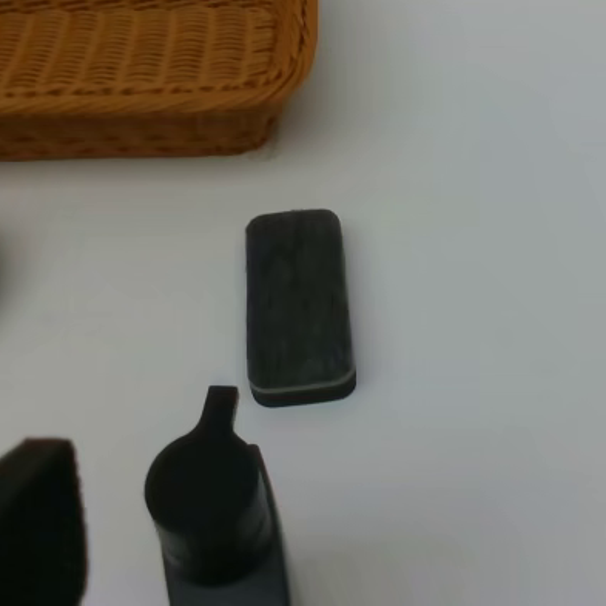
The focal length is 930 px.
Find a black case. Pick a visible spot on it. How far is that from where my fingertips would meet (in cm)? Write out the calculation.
Where the fingertips would meet: at (414, 481), depth ~ 12.0 cm
Black case: at (299, 306), depth ~ 44.7 cm
Ahead = object depth - fingertip depth = 44.7 - 12.0 = 32.7 cm
Right of the fingertips ~ -4.3 cm
Down from the fingertips ~ 0.0 cm
Straight-line distance = sqrt(ahead**2 + right**2 + down**2) = sqrt(32.7**2 + (-4.3)**2 + 0.0**2) = 33.0 cm
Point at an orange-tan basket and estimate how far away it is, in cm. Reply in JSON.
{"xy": [90, 37], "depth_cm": 62.2}
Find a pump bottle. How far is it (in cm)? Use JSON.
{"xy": [213, 498], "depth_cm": 25.2}
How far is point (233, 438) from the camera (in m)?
0.265
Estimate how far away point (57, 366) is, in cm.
44.8
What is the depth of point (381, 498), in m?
0.395
